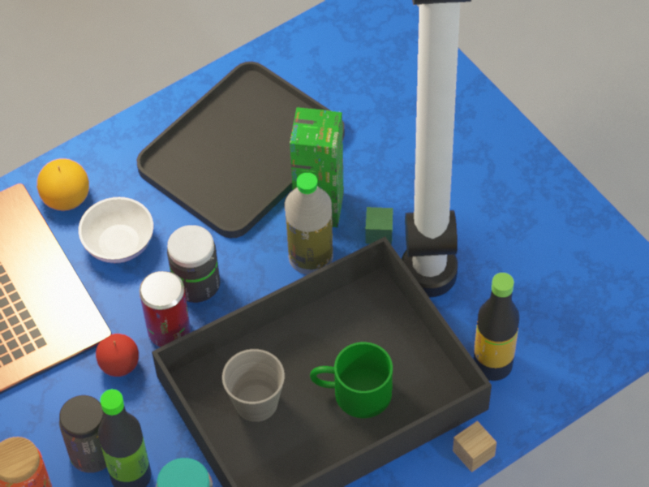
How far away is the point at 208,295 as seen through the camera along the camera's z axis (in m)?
2.662

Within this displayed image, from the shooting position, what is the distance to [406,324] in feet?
8.663

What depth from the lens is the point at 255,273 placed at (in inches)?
106.33

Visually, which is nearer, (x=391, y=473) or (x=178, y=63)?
(x=391, y=473)

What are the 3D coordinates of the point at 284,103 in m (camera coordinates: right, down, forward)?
(-0.067, -0.233, 2.882)

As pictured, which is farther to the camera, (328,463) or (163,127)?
(163,127)

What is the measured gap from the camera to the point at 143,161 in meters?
2.822

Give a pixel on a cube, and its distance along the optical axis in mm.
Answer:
[474, 446], 2478 mm

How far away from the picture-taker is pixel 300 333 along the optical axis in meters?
2.636

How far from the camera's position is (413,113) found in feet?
9.411

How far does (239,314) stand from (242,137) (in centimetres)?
38.6

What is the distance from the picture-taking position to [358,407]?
2.525 m

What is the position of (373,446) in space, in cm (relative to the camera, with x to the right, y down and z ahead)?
(6.9, 28.7, 244.7)

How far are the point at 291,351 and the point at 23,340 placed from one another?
16.09 inches

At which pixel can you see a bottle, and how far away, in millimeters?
(308,226), 2583 millimeters

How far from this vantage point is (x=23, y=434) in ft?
8.375

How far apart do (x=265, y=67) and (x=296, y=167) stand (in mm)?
335

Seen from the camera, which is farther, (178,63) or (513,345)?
(178,63)

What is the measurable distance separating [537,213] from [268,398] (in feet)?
1.857
